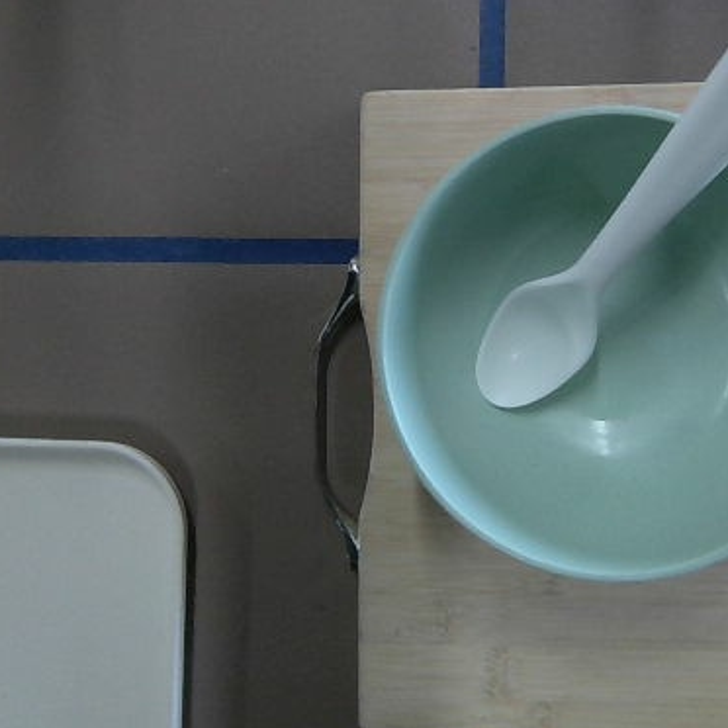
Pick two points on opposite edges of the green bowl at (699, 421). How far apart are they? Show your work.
Real size ≈ 13.4 cm
Edges: (616, 108), (616, 580)
Apparent size = 580 − 108 = 472 px
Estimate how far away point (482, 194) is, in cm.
28.1
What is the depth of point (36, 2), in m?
0.37
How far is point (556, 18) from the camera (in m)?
0.35
